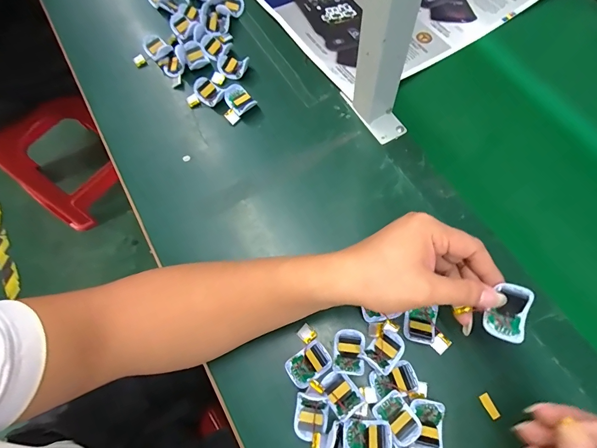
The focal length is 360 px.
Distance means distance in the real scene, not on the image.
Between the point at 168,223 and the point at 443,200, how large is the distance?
12.80 inches

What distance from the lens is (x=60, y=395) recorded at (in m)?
0.305

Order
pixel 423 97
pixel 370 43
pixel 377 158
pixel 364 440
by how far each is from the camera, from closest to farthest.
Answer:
pixel 364 440 → pixel 370 43 → pixel 377 158 → pixel 423 97

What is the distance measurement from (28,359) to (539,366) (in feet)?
1.441

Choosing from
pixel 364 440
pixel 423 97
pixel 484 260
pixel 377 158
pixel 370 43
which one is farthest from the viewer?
pixel 423 97

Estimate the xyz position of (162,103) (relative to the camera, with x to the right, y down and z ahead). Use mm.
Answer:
(-186, -164, 498)

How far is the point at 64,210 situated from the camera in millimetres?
1210

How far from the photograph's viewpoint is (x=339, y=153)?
0.444 m

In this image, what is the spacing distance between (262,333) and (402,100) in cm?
36.7

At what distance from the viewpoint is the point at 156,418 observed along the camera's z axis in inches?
18.93

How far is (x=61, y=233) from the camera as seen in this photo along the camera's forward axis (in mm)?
1300

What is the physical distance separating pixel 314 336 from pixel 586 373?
0.261 m

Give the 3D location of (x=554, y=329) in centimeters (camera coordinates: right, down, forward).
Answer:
(25.4, 10.5, 34.5)

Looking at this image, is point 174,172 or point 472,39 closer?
point 174,172

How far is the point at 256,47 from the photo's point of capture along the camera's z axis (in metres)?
0.498

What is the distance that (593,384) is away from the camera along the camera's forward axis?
327 mm

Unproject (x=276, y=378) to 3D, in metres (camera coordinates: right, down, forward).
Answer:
(-0.023, 0.162, 0.380)

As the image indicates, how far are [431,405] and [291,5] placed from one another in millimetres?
556

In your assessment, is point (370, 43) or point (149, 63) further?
point (149, 63)

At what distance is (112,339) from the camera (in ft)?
1.017

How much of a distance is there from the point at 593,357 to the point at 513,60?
41.1 cm

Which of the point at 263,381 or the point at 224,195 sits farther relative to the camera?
the point at 224,195

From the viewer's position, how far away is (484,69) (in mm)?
507
